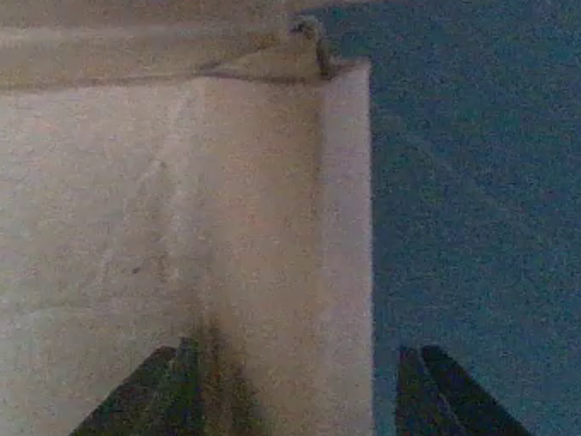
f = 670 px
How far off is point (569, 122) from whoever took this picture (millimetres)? 121 mm.
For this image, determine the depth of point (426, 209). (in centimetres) 11.6 cm.
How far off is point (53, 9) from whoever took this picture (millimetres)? 90 mm.
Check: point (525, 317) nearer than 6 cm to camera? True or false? False.
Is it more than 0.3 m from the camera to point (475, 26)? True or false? False.
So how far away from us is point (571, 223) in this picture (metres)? 0.126 m.
